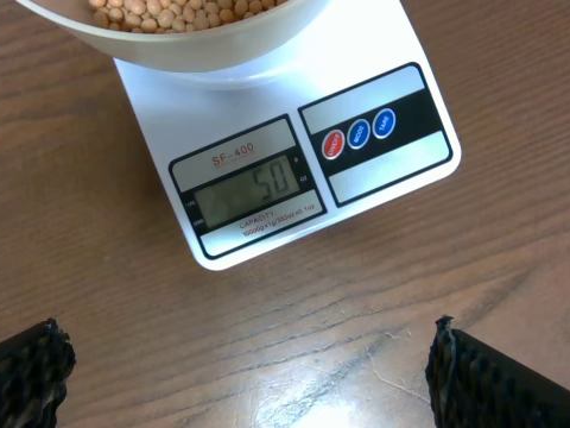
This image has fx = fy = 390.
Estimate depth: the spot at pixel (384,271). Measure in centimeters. The spot at pixel (384,271) sits about 21.7 centimeters away.
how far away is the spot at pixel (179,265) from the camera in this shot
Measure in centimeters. It's about 21.1 centimeters away.
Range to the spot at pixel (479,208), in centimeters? Maybe 22.2 centimeters.
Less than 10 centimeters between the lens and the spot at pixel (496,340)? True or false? False
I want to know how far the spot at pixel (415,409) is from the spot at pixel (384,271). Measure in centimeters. About 7.5 centimeters.
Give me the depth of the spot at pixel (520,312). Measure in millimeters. Roughly 219 millimeters from the viewpoint.
